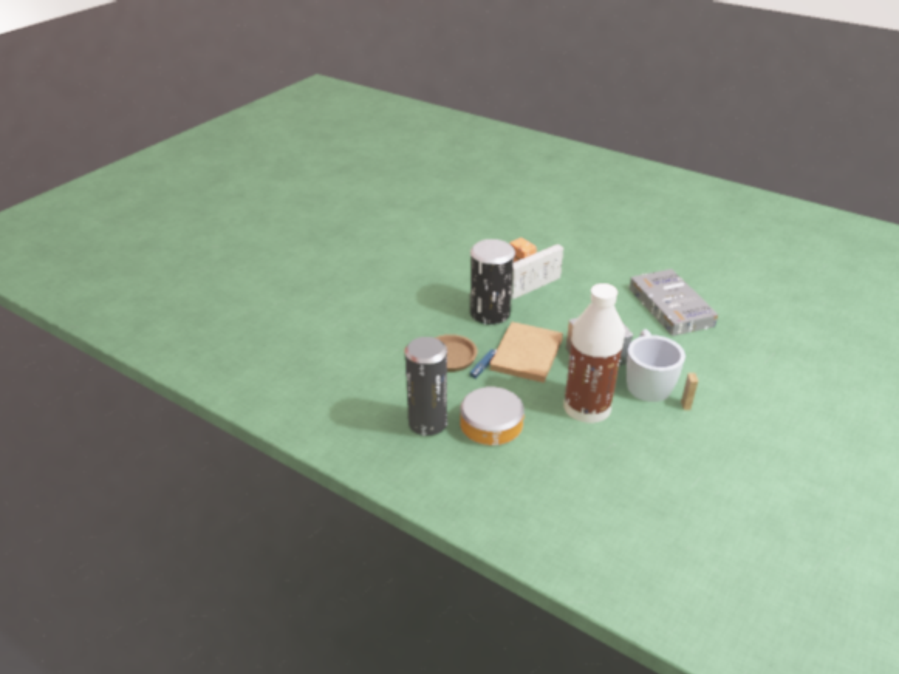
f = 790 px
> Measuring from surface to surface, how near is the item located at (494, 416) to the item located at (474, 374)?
0.06 metres
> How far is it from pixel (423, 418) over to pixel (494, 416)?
0.09 metres
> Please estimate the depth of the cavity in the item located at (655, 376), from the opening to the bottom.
0.06 metres
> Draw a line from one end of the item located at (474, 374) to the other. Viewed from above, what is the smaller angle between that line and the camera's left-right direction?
59 degrees
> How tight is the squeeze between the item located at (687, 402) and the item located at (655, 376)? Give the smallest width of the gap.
0.01 metres
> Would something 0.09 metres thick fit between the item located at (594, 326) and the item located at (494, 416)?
no
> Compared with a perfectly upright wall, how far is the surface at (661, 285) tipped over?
90 degrees
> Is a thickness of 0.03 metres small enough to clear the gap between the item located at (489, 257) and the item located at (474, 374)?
yes
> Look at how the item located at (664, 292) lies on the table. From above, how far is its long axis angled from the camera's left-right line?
71 degrees
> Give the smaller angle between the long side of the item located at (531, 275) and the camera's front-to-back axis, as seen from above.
53 degrees
